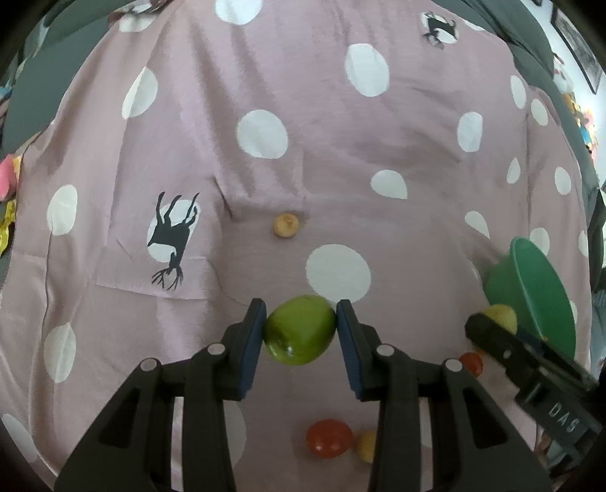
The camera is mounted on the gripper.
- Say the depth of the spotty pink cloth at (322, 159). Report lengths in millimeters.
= 290
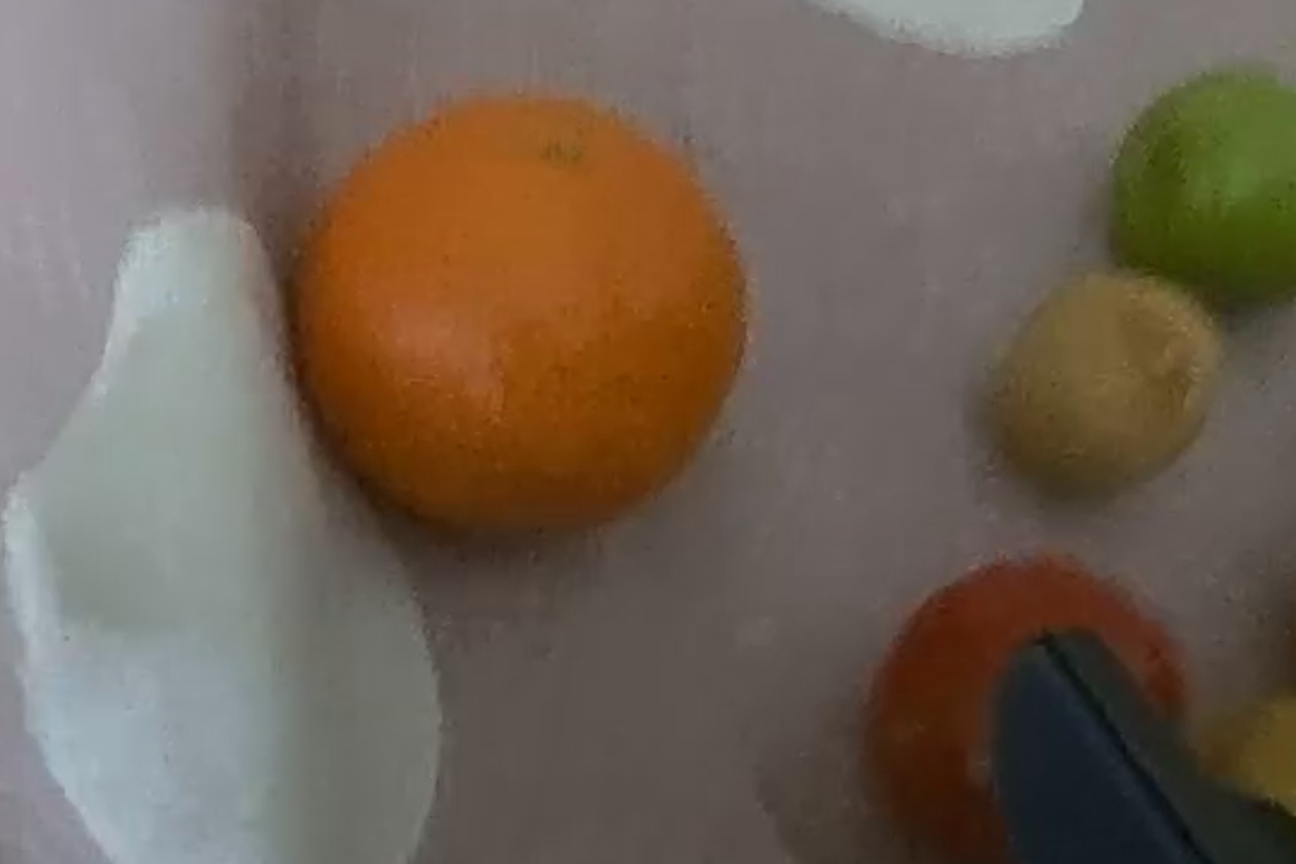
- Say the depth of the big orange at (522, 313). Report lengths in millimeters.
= 135
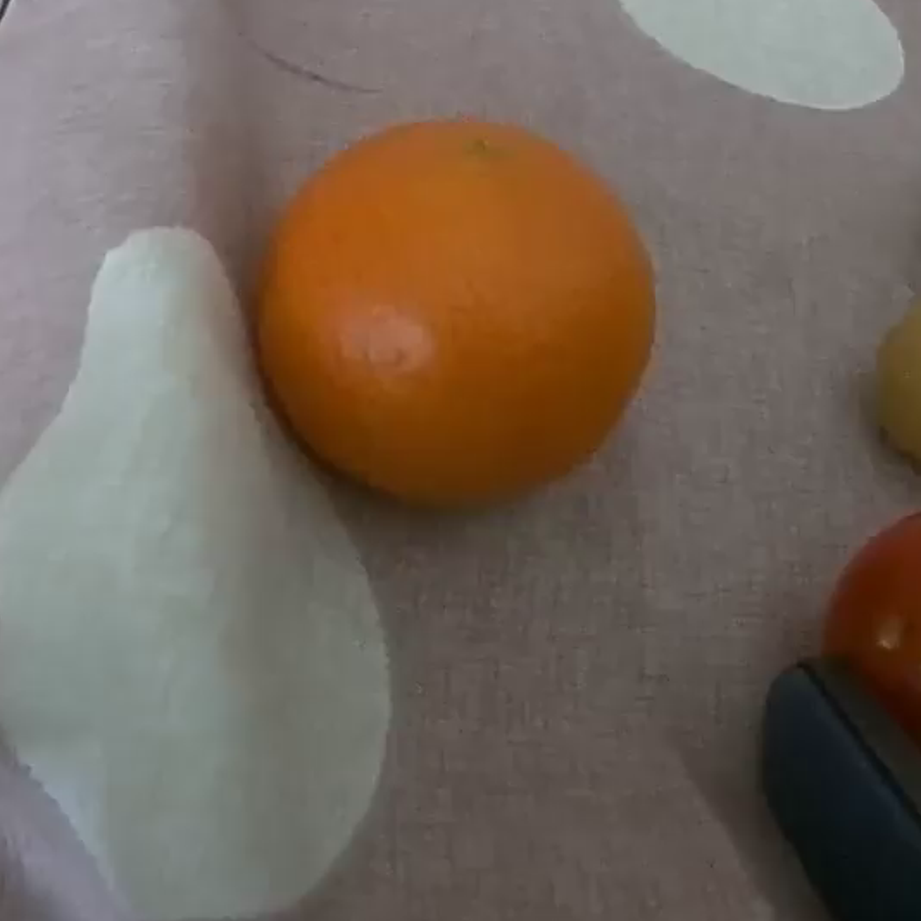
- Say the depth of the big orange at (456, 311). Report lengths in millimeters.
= 103
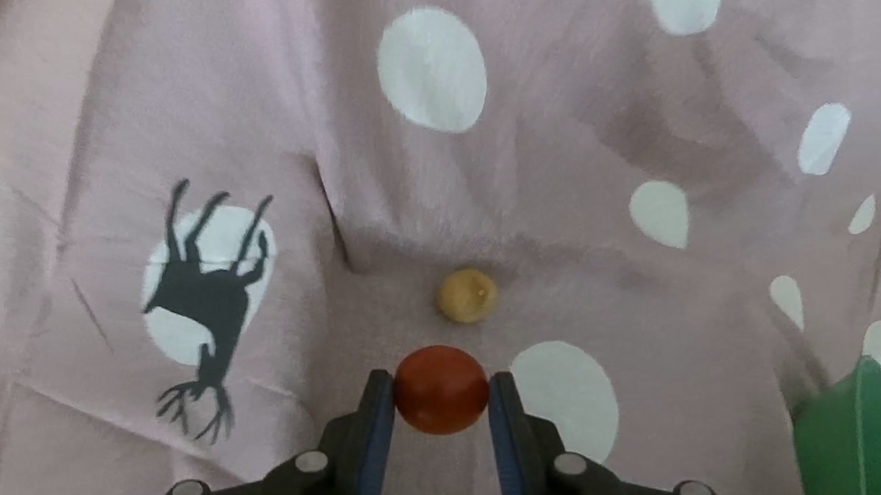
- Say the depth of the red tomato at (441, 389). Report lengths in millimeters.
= 113
